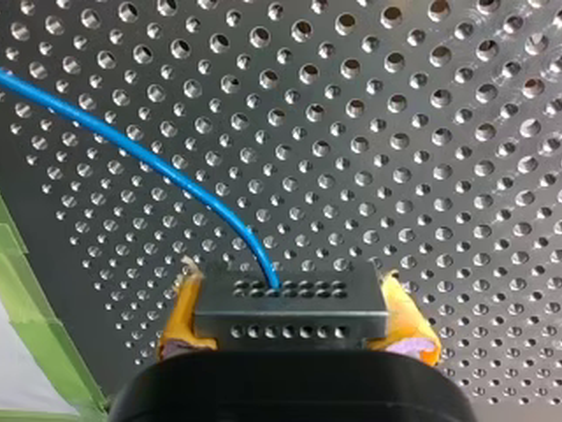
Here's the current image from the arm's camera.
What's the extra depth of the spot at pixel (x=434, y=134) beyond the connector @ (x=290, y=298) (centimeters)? 14.7 cm
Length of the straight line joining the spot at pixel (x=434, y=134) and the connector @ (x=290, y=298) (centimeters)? 17.5 cm
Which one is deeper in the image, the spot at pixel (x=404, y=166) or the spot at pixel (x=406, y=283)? the spot at pixel (x=406, y=283)
